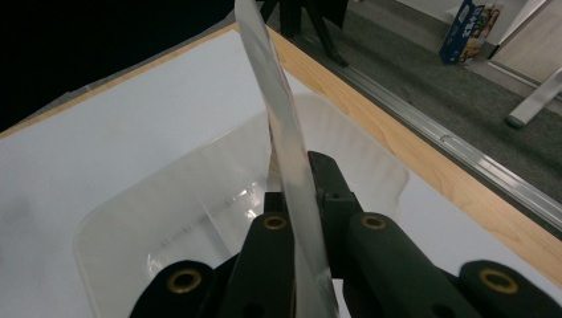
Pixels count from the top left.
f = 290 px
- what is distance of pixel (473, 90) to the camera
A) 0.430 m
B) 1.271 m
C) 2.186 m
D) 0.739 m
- B)
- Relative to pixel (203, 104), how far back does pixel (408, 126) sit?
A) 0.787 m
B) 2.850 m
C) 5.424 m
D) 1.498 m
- A)
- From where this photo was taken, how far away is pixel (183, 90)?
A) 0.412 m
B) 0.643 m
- A)
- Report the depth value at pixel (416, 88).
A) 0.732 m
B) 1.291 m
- B)
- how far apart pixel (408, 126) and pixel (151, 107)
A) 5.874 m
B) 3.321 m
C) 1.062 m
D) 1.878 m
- C)
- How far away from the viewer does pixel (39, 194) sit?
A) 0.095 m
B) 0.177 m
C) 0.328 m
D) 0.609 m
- C)
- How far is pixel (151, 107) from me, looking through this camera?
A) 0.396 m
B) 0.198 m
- A)
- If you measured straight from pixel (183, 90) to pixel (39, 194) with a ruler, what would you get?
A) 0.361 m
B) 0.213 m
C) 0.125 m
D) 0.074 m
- B)
